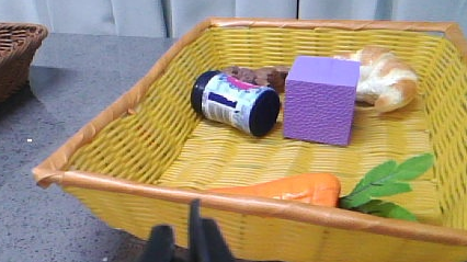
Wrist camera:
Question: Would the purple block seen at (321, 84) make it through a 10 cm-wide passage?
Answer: Yep

